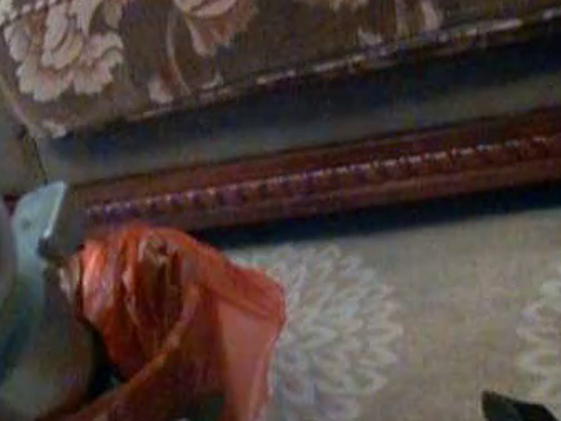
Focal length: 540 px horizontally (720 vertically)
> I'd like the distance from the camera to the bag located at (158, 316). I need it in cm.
About 50.3 centimeters.
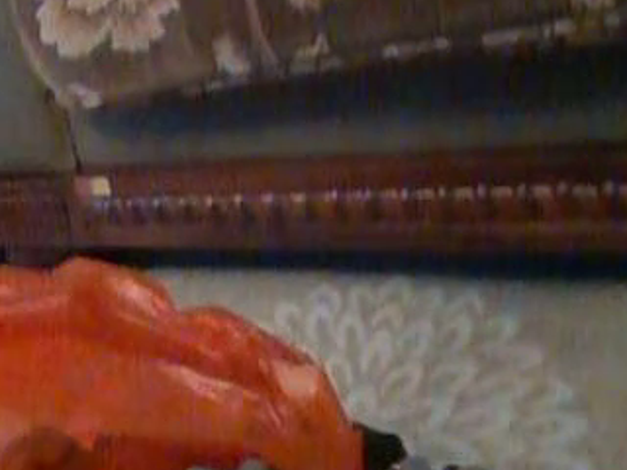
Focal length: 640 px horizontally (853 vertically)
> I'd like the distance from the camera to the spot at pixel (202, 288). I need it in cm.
About 89.6 centimeters.
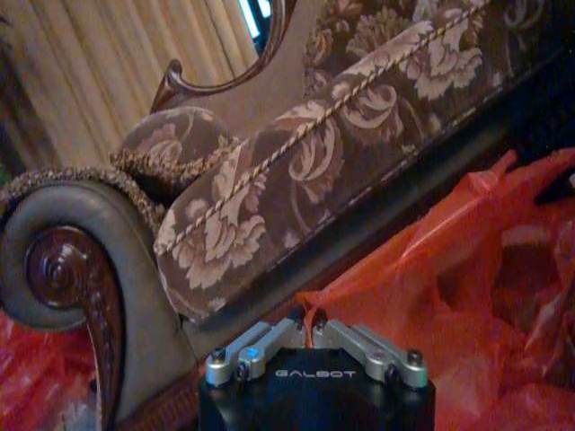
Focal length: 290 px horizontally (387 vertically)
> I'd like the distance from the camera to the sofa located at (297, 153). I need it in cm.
About 64.9 centimeters.
